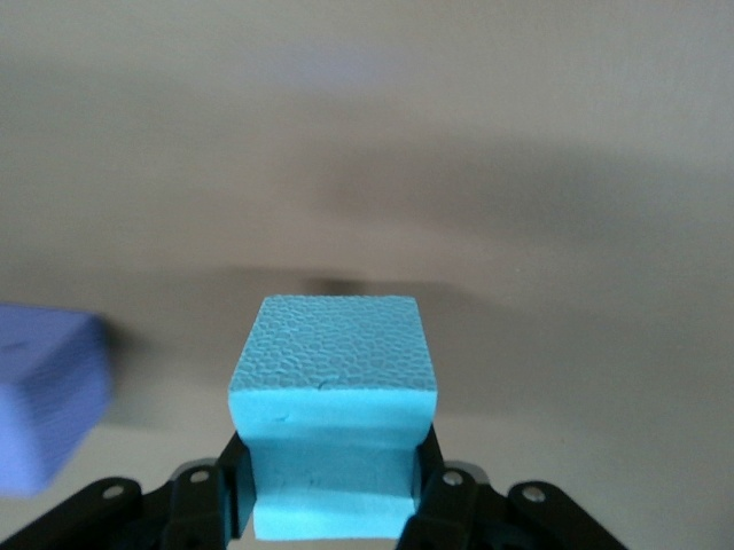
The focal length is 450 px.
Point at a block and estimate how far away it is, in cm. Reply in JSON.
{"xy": [54, 371], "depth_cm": 19.3}
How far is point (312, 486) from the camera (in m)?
0.138
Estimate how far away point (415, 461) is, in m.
0.131
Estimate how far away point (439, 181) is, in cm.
19.3
